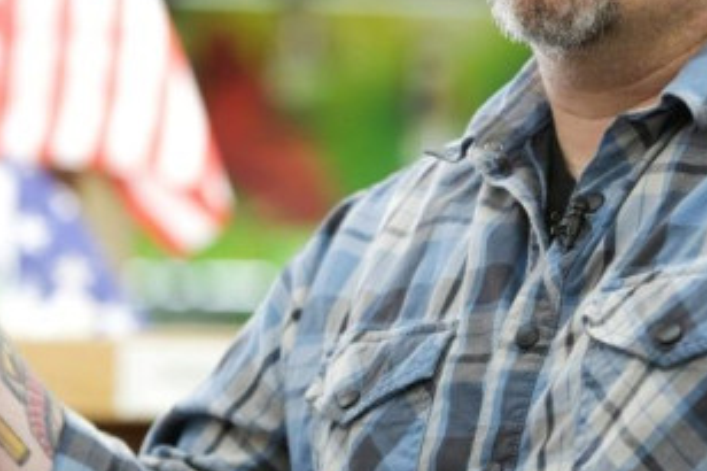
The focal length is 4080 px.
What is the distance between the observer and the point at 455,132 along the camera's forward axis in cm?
1762

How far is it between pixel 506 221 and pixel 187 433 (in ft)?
1.47

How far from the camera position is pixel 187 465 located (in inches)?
114

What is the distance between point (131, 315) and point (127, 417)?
1379 millimetres

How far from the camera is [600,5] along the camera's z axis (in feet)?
8.28

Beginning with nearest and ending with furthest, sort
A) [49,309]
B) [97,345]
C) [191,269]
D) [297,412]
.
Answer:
[297,412] → [97,345] → [49,309] → [191,269]

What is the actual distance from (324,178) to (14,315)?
1169cm

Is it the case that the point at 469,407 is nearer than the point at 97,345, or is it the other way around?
the point at 469,407

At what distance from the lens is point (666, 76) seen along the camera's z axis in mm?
2602

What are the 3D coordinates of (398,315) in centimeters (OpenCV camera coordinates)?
(3, 5, 265)

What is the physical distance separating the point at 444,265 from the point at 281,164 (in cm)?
1452

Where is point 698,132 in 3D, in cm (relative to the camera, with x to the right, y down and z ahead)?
(21, -6, 245)

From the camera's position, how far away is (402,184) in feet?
9.49

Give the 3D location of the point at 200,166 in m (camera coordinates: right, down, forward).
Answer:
(-0.23, -0.11, 6.28)

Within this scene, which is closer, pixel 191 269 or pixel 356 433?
pixel 356 433

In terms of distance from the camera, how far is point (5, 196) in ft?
21.8

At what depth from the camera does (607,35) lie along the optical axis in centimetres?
255

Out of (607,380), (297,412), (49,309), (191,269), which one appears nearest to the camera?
(607,380)

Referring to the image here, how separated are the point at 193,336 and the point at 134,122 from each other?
5.07 feet

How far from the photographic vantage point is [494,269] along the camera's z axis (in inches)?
101

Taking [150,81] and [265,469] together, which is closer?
[265,469]

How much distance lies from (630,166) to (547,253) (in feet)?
0.24

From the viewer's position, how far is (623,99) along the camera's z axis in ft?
8.65
